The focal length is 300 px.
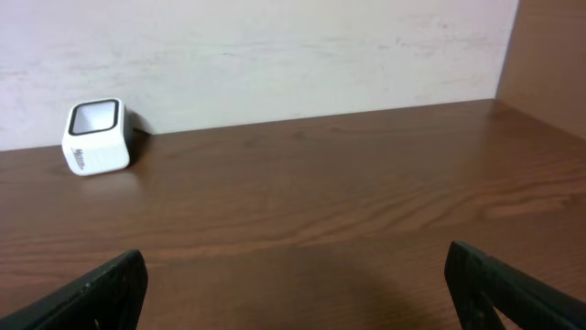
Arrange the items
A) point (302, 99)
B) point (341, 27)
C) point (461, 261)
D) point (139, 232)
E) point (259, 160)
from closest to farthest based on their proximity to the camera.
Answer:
point (461, 261)
point (139, 232)
point (259, 160)
point (341, 27)
point (302, 99)

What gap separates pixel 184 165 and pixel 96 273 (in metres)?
0.415

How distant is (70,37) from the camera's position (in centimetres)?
49.2

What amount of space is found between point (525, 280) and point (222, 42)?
21.24 inches

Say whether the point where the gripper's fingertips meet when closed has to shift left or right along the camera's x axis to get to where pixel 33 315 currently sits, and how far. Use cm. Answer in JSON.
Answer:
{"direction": "left", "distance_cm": 5.3}

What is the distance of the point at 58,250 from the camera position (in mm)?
332

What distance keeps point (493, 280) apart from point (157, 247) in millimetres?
327

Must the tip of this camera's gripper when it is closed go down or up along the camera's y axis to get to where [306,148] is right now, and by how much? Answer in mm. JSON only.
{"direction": "up", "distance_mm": 61}

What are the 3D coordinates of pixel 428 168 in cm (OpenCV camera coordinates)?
(19.6, 0.6, 41.8)

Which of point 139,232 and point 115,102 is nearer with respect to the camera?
point 139,232

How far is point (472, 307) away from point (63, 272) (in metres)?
0.370

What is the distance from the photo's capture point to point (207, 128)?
23.09 inches

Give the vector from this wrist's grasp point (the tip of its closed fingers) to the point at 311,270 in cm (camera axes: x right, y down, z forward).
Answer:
(2.1, 6.8, 19.1)

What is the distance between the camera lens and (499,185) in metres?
0.375

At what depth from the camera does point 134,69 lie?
0.527 meters

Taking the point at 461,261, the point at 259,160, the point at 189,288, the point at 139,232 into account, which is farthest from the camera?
the point at 259,160

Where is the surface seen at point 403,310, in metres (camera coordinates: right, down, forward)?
(0.094, 0.121, 0.245)

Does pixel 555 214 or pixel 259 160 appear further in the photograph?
pixel 259 160

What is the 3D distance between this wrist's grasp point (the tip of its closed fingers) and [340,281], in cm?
19.8

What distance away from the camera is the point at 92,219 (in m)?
0.375

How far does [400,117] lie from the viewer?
1.873 feet

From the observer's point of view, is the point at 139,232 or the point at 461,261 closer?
the point at 461,261

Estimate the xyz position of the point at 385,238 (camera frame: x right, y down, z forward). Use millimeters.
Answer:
(100, 79, 313)

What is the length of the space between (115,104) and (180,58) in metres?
0.135

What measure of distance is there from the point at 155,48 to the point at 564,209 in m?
0.625

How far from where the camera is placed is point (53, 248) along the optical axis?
33.6cm

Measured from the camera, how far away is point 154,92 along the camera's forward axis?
0.551 m
